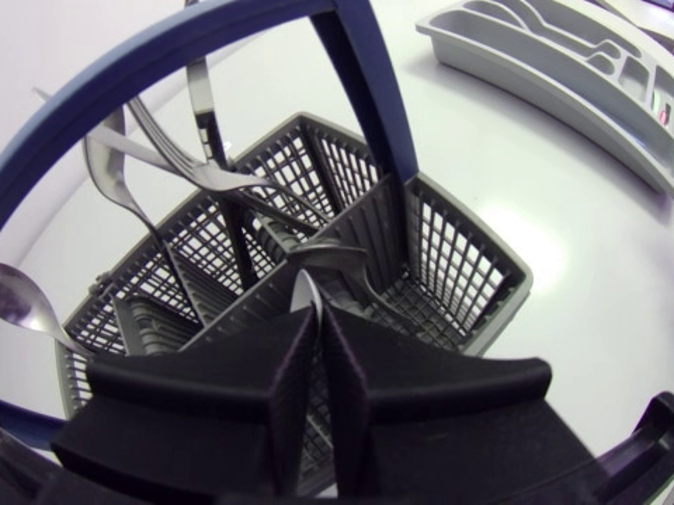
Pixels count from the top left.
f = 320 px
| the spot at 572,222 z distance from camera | 0.215 meters |
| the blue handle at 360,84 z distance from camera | 0.087 meters |
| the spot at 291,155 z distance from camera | 0.184 meters |
